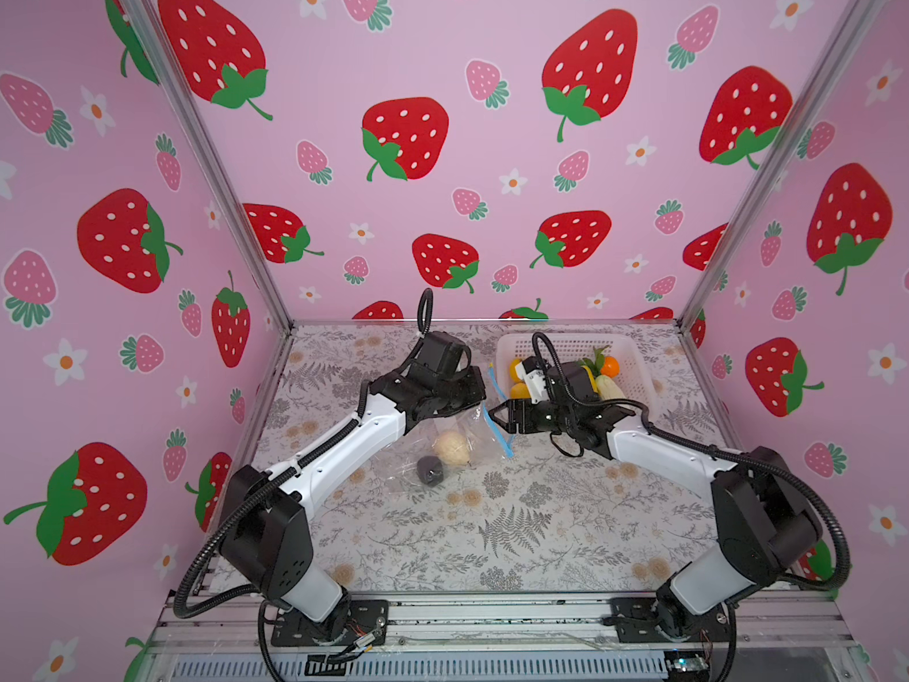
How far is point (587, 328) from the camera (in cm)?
123.7
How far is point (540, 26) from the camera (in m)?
0.74
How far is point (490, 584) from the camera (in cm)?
80.1
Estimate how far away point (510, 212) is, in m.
1.02
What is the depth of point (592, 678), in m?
0.71
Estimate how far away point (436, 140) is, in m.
0.88
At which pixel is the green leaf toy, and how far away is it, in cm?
(600, 359), 106.7 cm
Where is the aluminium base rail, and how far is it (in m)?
(780, 636), 0.744 m
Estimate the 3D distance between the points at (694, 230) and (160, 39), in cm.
117.2
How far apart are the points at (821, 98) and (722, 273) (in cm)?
41.2
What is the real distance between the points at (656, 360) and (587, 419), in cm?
59.3
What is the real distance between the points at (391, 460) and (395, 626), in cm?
32.8
